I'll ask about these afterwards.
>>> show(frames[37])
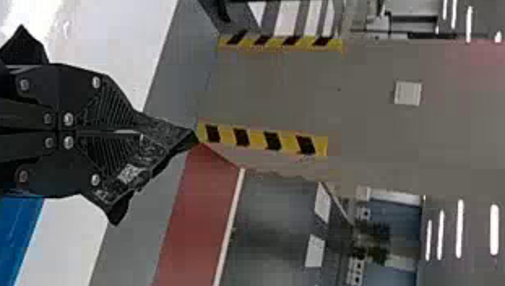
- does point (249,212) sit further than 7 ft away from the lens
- Yes.
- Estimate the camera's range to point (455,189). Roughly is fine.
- 7 ft.
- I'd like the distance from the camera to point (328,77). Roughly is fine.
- 7 ft.
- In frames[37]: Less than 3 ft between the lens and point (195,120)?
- No.
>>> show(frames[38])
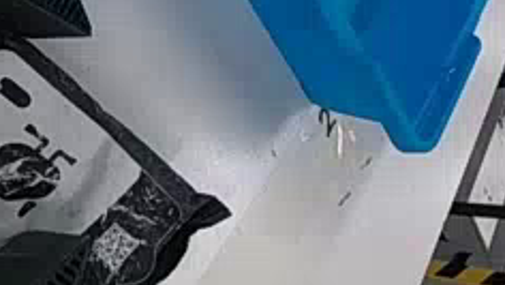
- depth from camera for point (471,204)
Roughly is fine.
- 7 ft.
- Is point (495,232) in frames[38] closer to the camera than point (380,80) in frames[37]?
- No.
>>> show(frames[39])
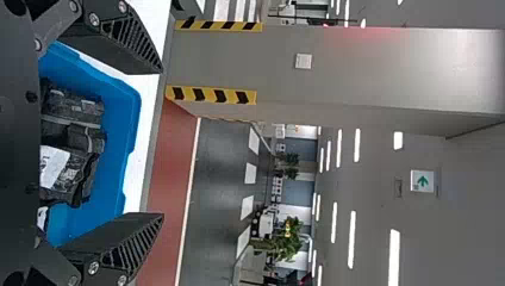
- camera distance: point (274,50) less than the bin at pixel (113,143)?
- No.
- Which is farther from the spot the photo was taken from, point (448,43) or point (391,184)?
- Point (391,184).
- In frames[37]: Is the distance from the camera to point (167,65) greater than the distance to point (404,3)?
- No.
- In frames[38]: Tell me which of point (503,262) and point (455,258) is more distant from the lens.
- Point (503,262).
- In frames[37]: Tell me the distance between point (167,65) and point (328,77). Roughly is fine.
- 3 ft.
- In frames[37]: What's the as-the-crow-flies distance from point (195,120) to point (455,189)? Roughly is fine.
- 5 ft.
